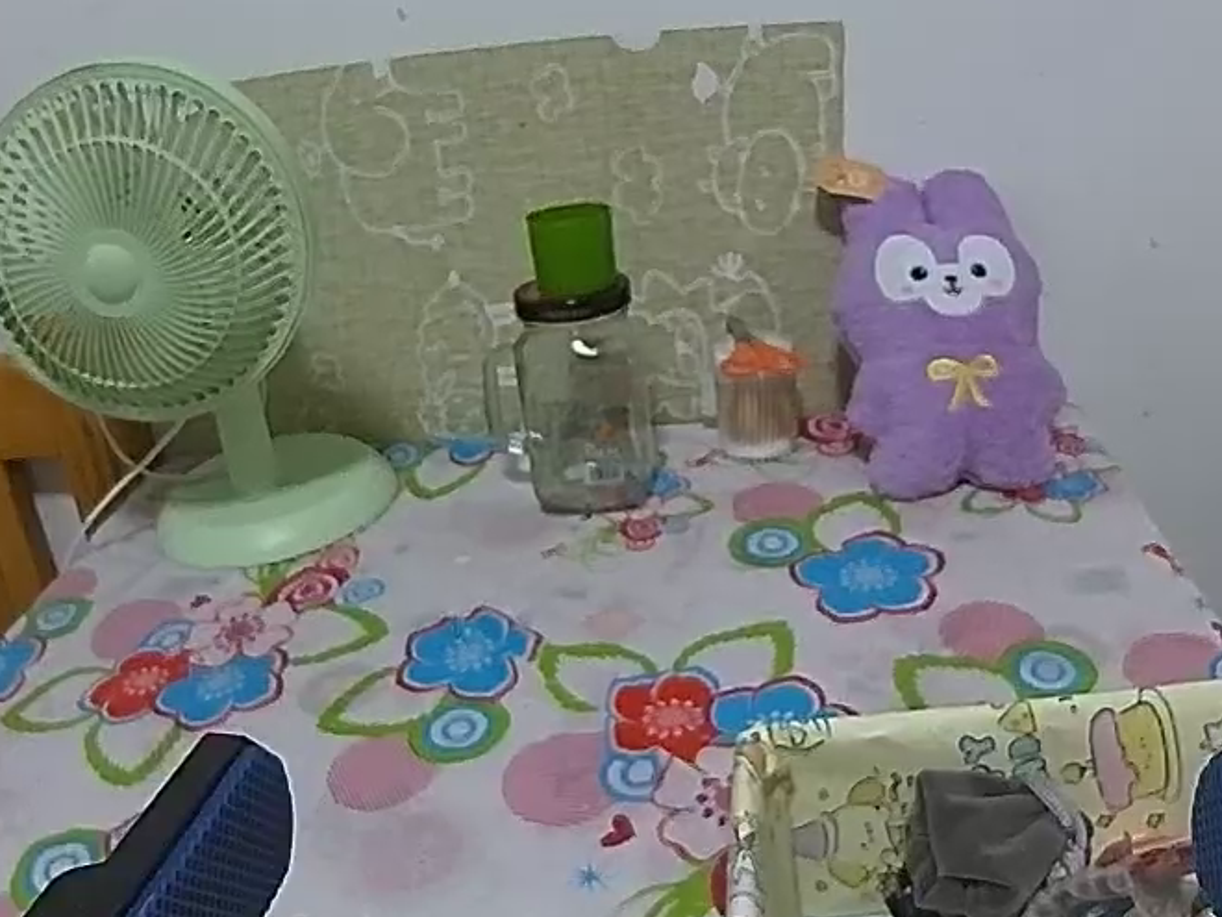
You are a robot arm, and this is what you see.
If the robot shifts sideways to the camera's right, does it go toward or away from the purple plush rabbit?
Toward.
Which way does the purple plush rabbit travel if it's shoved outward, away from the photo's middle, left or right?
Right.
